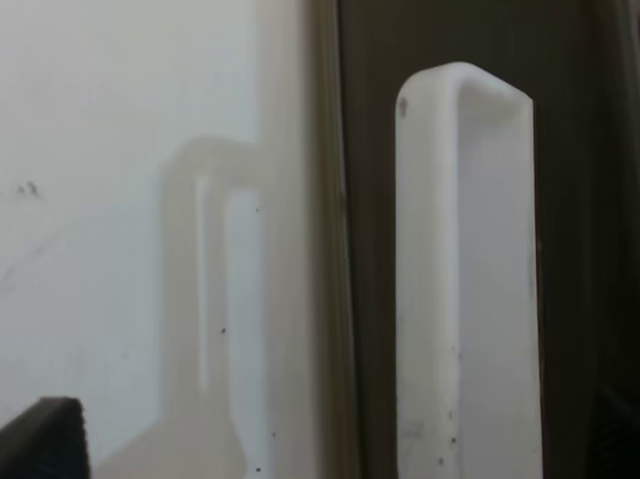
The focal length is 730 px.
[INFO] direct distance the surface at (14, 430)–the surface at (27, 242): 4.8 centimetres
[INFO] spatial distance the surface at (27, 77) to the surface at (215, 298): 6.1 centimetres
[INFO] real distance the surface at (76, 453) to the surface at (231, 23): 11.7 centimetres
